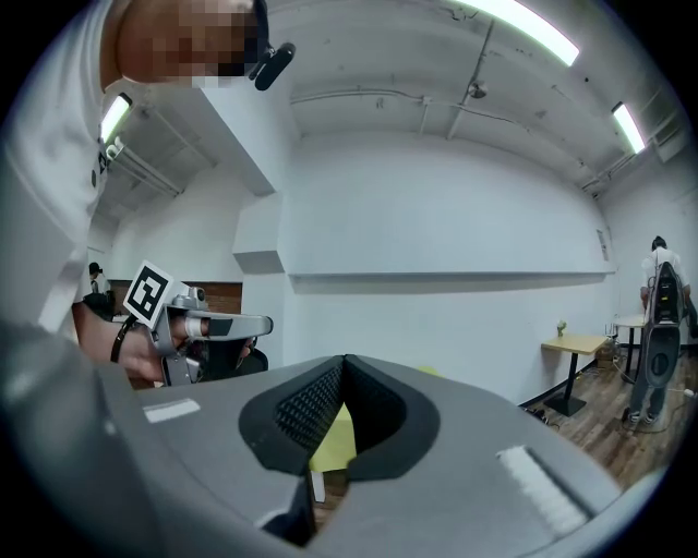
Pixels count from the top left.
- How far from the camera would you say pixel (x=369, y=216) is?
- It's roughly 1.25 m from the lens.
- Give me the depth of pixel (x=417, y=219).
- Roughly 1.21 m from the viewpoint.
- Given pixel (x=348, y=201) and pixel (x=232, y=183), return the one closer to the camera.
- Pixel (x=348, y=201) is closer to the camera.
